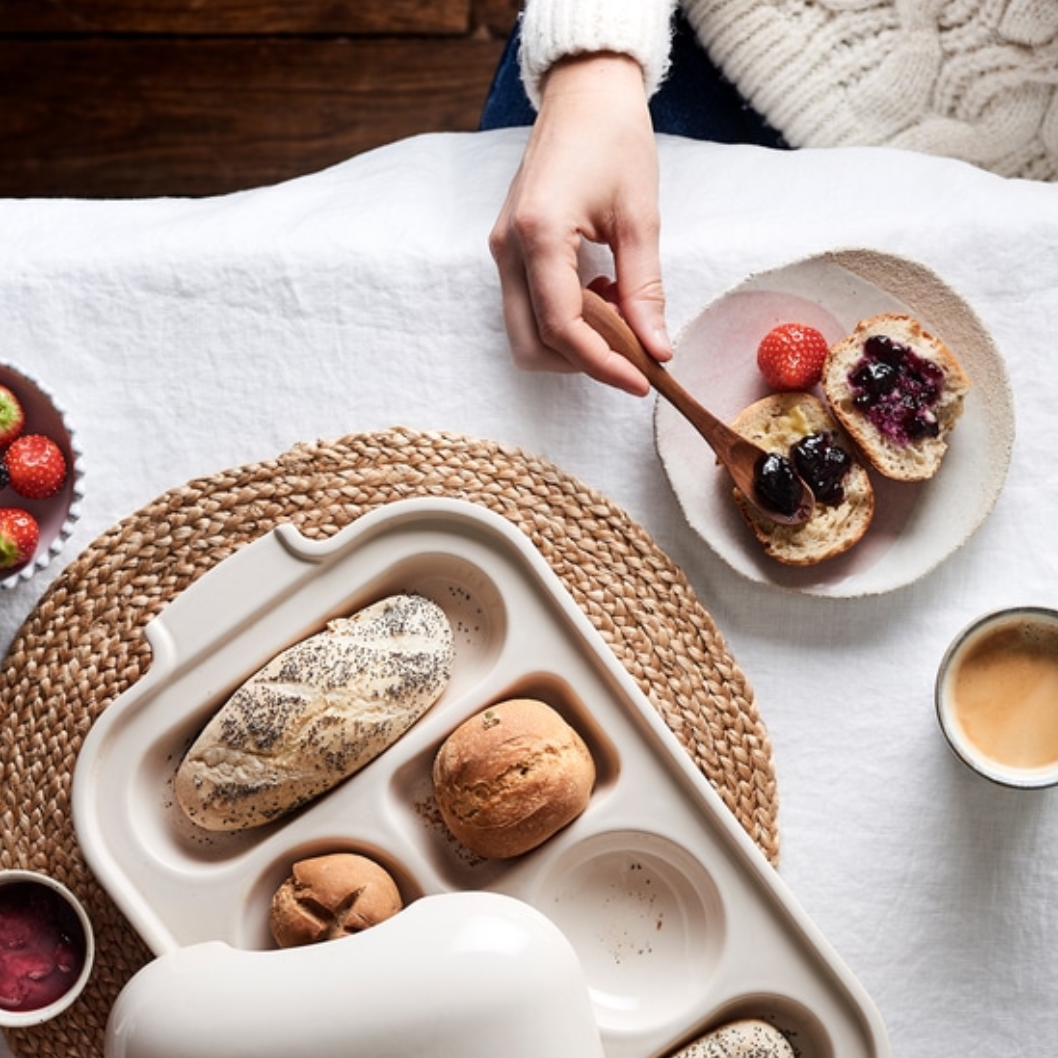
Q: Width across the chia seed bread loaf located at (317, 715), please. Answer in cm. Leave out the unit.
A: 6.6
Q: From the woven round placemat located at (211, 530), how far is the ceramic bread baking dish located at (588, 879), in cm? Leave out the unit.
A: 25.1
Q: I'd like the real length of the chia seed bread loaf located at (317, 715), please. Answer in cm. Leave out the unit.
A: 15.2
